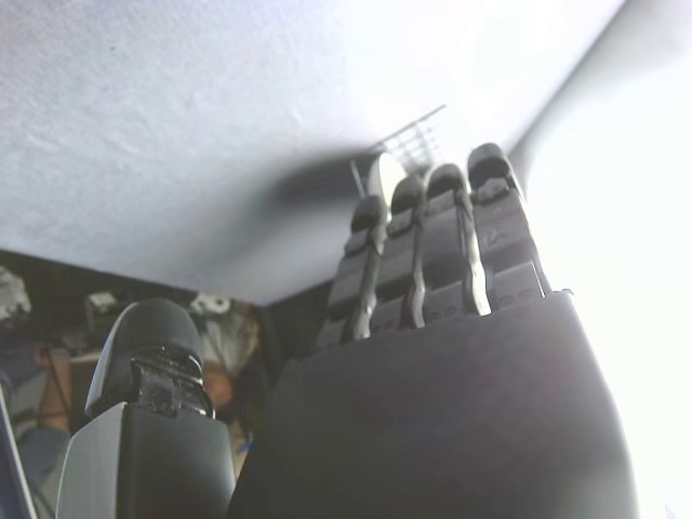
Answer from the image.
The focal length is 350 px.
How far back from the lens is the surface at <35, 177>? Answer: about 8.9 in
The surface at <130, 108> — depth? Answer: about 8.5 in
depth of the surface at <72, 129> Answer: about 8.2 in
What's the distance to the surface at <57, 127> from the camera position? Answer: about 8.0 in
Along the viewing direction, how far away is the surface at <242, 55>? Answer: about 8.6 in
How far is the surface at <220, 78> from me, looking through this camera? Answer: about 8.9 in
